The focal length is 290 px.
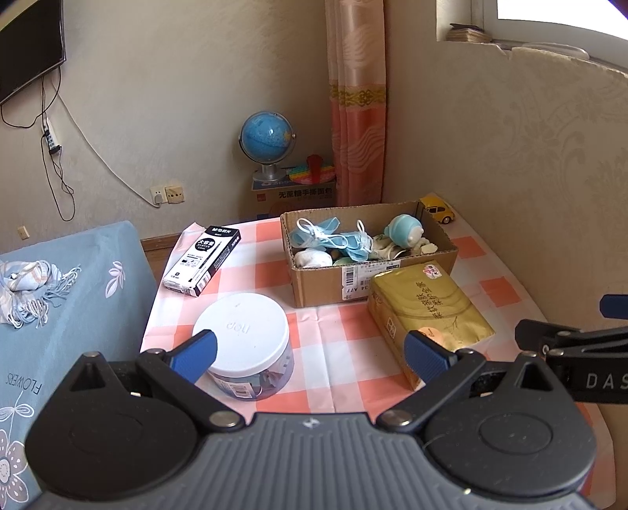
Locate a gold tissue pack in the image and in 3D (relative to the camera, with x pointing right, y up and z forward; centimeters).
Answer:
[430,310], at (12.6, -5.0, 28.9)

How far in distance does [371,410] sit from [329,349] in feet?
0.298

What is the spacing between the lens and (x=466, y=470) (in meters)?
0.039

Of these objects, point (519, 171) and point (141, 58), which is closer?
point (519, 171)

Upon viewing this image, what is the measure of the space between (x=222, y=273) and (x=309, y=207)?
30.23 inches

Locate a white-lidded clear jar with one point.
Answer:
(243, 341)

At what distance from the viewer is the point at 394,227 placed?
0.396m

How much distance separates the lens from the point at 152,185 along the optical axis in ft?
4.050

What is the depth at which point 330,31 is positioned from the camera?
0.722 meters

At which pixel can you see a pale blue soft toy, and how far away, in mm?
(404,232), 386 mm

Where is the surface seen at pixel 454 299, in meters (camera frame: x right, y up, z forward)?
(0.161, -0.041, 0.298)

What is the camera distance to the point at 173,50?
87.1 centimetres

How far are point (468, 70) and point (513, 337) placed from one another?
47.8 centimetres

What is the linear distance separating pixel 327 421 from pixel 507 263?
0.496 meters

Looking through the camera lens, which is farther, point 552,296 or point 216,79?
point 216,79

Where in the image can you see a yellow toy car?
[438,210]

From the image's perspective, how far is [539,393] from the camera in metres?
0.056

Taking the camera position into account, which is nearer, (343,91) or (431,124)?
(431,124)

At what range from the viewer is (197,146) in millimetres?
1167

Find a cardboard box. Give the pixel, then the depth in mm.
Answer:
(326, 285), 358 mm

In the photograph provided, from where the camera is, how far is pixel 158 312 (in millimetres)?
388

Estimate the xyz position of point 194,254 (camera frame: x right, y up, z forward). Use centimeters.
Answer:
(-19.3, 1.6, 46.0)

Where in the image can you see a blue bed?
[59, 314]
